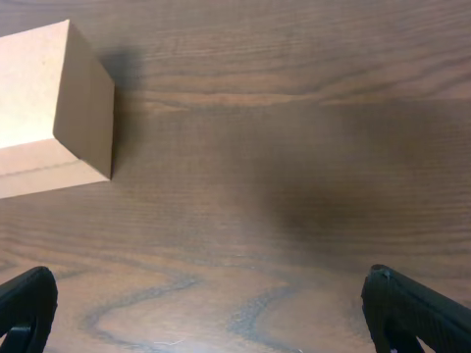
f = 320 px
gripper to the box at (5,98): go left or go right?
left

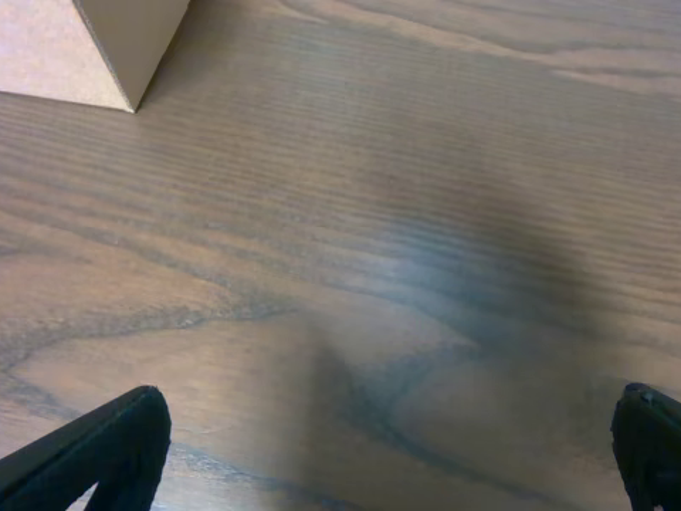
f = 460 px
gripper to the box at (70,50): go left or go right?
left

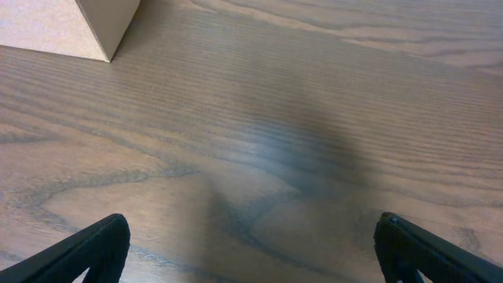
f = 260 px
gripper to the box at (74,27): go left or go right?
left

